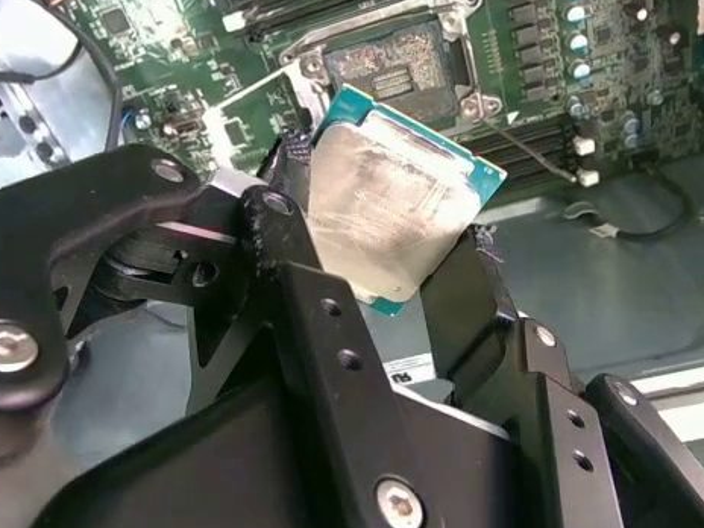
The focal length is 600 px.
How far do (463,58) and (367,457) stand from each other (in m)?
0.27

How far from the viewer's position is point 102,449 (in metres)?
0.30

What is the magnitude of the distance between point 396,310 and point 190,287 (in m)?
0.07

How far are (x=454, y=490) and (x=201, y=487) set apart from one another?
3.4 centimetres

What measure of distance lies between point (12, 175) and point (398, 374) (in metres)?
0.19

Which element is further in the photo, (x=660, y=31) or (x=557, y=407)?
(x=660, y=31)

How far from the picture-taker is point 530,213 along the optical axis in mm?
348

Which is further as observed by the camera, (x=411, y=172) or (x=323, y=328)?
(x=411, y=172)

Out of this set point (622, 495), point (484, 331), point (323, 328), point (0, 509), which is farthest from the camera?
point (484, 331)

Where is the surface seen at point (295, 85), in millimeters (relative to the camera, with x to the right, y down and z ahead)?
(-29, -90, 300)

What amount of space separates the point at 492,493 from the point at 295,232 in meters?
0.05

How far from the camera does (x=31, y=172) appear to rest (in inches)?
9.89

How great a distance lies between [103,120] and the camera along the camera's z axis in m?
0.34

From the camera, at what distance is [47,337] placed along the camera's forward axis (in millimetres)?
64

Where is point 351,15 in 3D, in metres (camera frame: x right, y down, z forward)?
(0.000, -0.120, 0.287)

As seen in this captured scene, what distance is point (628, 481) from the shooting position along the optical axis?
0.10 metres

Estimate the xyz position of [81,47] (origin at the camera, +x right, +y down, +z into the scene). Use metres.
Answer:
(-0.139, -0.111, 0.301)

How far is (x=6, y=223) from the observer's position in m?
0.07

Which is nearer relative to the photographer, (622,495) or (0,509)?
(0,509)

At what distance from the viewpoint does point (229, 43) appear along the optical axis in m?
0.30

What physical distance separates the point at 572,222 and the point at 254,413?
0.960 ft

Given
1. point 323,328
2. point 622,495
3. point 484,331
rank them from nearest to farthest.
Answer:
point 323,328 < point 622,495 < point 484,331

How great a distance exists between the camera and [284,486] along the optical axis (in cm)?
6.7
